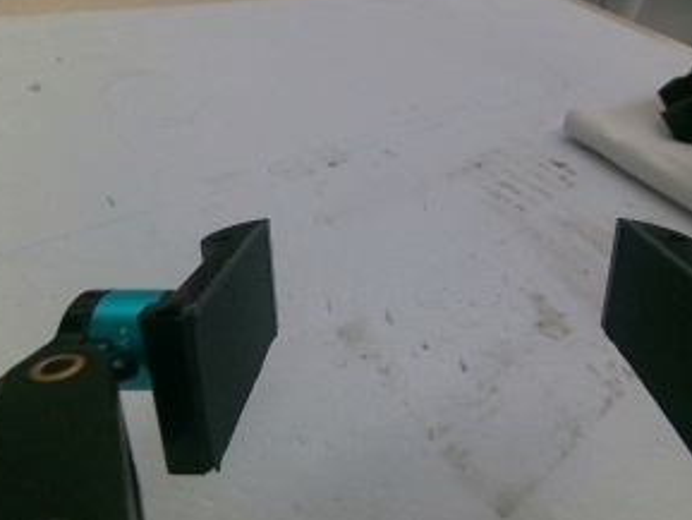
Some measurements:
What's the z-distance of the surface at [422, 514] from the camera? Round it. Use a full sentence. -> In this image, the depth of the surface at [422, 514] is roughly 0.13 m.
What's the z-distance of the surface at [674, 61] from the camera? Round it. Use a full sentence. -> In this image, the depth of the surface at [674, 61] is roughly 0.44 m.
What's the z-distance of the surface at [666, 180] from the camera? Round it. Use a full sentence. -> In this image, the depth of the surface at [666, 180] is roughly 0.26 m.
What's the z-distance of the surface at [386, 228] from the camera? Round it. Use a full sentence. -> In this image, the depth of the surface at [386, 228] is roughly 0.22 m.
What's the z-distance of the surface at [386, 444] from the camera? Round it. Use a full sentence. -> In this image, the depth of the surface at [386, 444] is roughly 0.15 m.
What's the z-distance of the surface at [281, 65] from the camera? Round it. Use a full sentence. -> In this image, the depth of the surface at [281, 65] is roughly 0.32 m.
